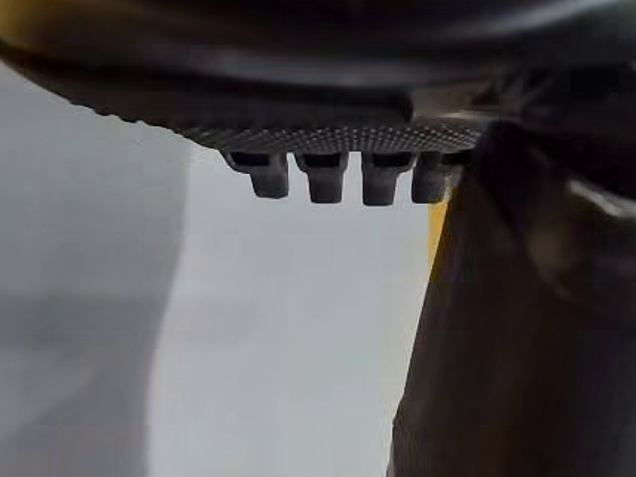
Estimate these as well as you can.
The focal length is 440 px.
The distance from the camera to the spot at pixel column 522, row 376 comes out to 5 cm.
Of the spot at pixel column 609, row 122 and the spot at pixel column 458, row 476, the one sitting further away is the spot at pixel column 458, row 476.
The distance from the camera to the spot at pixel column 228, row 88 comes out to 5 cm.
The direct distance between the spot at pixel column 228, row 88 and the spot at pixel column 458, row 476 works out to 6 cm.
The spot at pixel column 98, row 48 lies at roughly 4 cm from the camera.
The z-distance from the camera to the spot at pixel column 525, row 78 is 4 cm.
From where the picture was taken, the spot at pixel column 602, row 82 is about 4 cm away.
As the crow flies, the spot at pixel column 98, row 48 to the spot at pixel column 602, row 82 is 5 cm.
